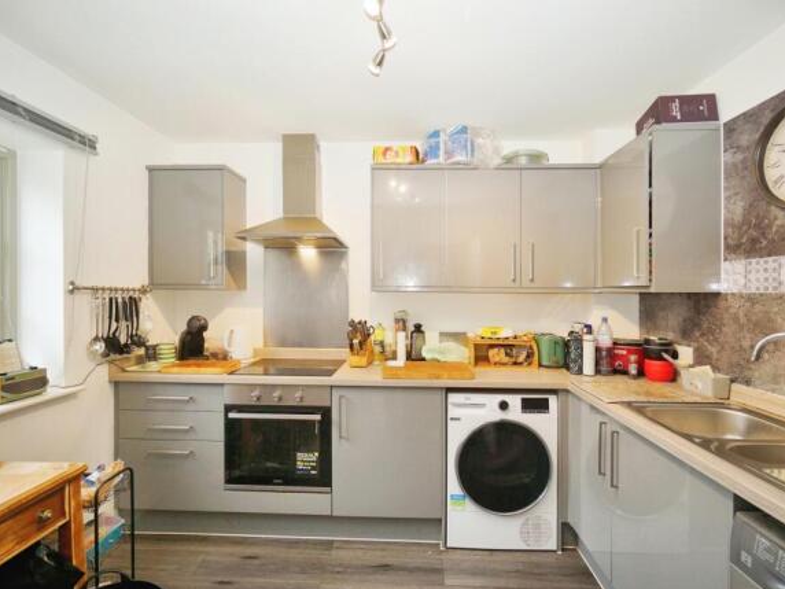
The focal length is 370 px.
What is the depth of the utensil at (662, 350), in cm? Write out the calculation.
Edge pixels: (643, 348), (676, 349)
Real size: about 17.9 cm
Size in pixels = sqrt((676 - 643)^2 + (349 - 348)^2) = 33 px
Distance = focal length * real size / size in pixels = 370 * 17.9 / 33 = 200.7 cm
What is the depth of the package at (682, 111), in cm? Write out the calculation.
Edge pixels: (635, 122), (718, 107)
Real size: about 41.9 cm
Size in pixels = sqrt((718 - 635)^2 + (122 - 107)^2) = 84 px
Distance = focal length * real size / size in pixels = 370 * 41.9 / 84 = 184.6 cm
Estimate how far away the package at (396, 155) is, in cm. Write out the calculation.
Edge pixels: (372, 154), (420, 154)
Real size: about 31.0 cm
Size in pixels = 420 - 372 = 48 px
Distance = focal length * real size / size in pixels = 370 * 31.0 / 48 = 239.0 cm
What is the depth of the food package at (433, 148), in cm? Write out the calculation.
Edge pixels: (433, 129), (433, 164)
Real size: about 21.7 cm
Size in pixels = 164 - 129 = 35 px
Distance = focal length * real size / size in pixels = 370 * 21.7 / 35 = 229.4 cm
